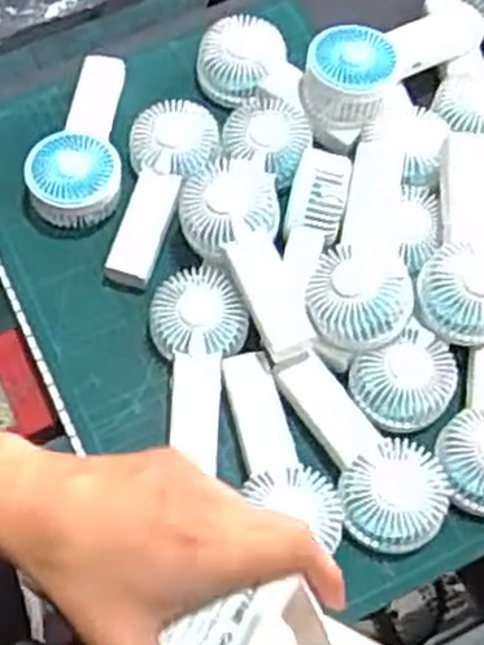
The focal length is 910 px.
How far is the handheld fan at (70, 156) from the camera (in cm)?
66.4
